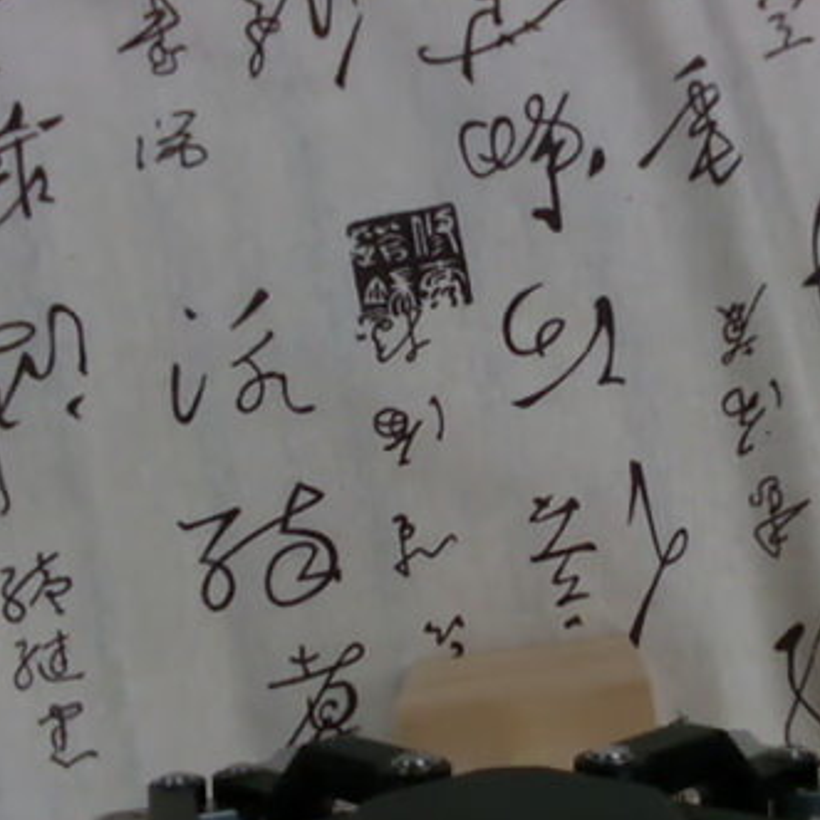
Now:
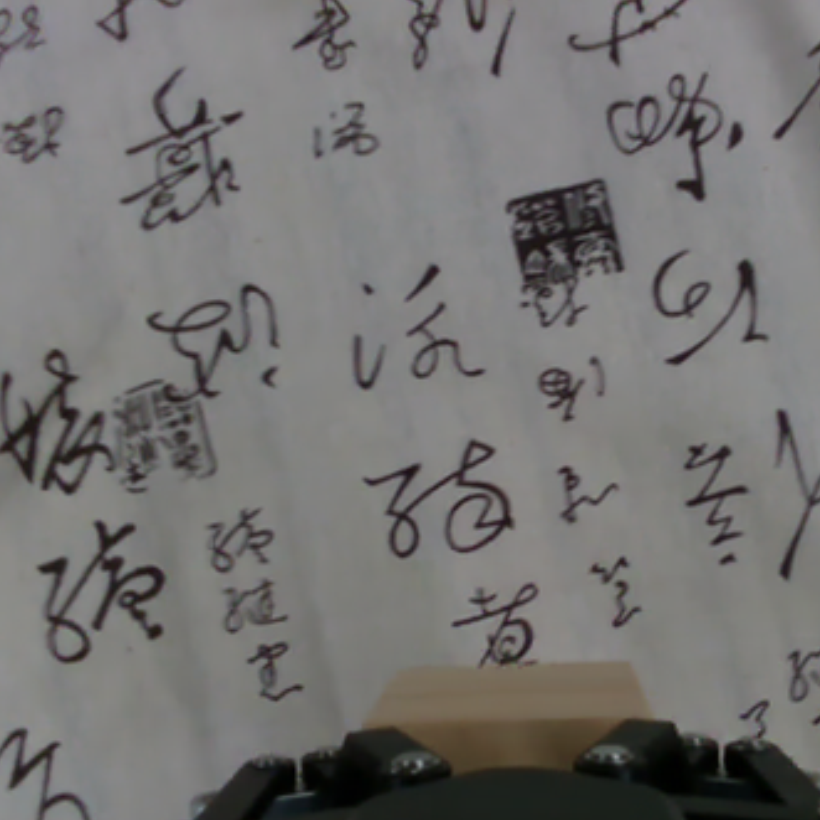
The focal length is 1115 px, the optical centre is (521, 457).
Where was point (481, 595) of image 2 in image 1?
[303, 655]
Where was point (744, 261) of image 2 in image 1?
[602, 297]
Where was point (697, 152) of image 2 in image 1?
[554, 178]
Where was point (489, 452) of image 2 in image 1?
[317, 496]
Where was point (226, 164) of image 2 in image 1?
[40, 174]
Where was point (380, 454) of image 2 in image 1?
[196, 496]
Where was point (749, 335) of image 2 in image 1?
[604, 378]
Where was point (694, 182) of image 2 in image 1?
[551, 210]
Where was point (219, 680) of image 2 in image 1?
[5, 741]
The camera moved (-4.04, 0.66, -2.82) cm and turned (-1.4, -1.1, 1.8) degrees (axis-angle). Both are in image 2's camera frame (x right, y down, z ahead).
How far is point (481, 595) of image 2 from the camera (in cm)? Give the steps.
In image 1: (303, 655)
Lens distortion: small
Corrected for the turn = (303, 655) rotated by (1.4, 1.1, -1.8) degrees = (332, 633)
Disparity in x = 332 - 481 = -149 px
Pixels from centre = 332 - 521 = -189 px
Depth = (focal length * move right - pixels from centre * move ahead) / disparity = (1115 * (-4.04) - (-189) * (-2.82)) / (-149) = (-4504.6 - 532.98) / (-149) = -5037.58 / (-149) = 33.8 cm
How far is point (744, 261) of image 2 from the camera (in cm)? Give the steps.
In image 1: (602, 297)
Lens distortion: small
Corrected for the turn = (602, 297) rotated by (1.4, 1.1, -1.8) degrees = (618, 266)
Disparity in x = 618 - 744 = -126 px
Pixels from centre = 618 - 521 = 97 px
Depth = (focal length * move right - pixels from centre * move ahead) / disparity = (1115 * (-4.04) - 97 * (-2.82)) / (-126) = (-4504.6 - (-273.54)) / (-126) = -4231.06 / (-126) = 33.6 cm
